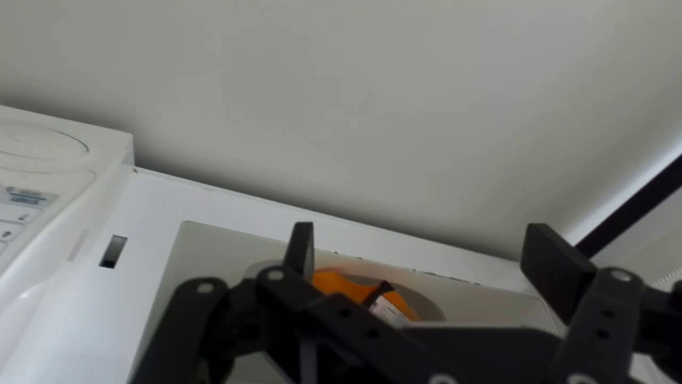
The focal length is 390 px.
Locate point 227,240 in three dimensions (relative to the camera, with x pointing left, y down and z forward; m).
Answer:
(0.093, 0.038, 0.315)

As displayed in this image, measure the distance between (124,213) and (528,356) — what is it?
27.5 centimetres

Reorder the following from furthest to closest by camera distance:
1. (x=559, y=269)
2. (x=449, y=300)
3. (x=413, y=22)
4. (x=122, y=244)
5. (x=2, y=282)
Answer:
(x=449, y=300) → (x=122, y=244) → (x=413, y=22) → (x=2, y=282) → (x=559, y=269)

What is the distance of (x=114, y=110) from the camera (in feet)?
0.941

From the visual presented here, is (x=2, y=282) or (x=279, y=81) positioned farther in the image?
(x=279, y=81)

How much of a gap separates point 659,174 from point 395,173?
21.1cm

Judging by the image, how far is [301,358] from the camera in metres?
0.098

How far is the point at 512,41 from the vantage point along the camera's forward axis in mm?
250

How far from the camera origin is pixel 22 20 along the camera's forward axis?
0.240 metres

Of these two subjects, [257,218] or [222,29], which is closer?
[222,29]

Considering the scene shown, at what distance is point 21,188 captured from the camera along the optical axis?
0.739 ft

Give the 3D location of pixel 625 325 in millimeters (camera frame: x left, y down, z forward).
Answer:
(-63, 29, 87)

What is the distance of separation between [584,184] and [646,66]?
0.378 ft

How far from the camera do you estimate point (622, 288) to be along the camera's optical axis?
10.8cm

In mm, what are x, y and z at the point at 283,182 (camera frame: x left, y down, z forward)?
(53, -10, 341)

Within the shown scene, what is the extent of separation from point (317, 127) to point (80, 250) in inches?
6.92

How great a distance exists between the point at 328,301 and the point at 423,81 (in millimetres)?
213

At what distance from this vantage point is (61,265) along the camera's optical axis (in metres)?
0.210

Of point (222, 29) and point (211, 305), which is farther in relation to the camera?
point (222, 29)

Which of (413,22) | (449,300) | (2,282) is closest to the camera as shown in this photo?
(2,282)

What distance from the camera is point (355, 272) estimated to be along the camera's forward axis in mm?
357

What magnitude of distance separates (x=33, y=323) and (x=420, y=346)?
0.205m

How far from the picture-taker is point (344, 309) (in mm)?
92
